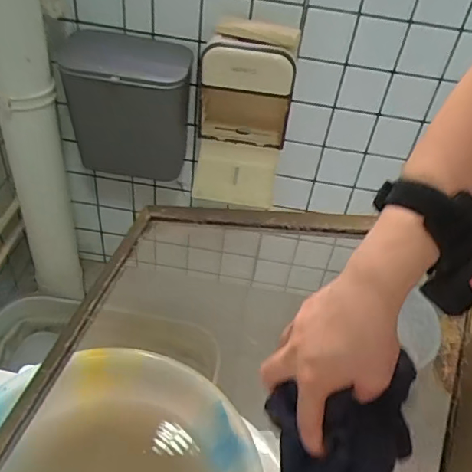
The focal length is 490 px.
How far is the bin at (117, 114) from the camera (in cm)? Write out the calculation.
Edge pixels: (124, 33), (124, 175)
Real size ≈ 30.2 cm
Size in the image = 175 − 33 = 142 px
Distance from the camera = focal length × real size ÷ size in the image = 490 × 30.2 ÷ 142 = 104.2 cm
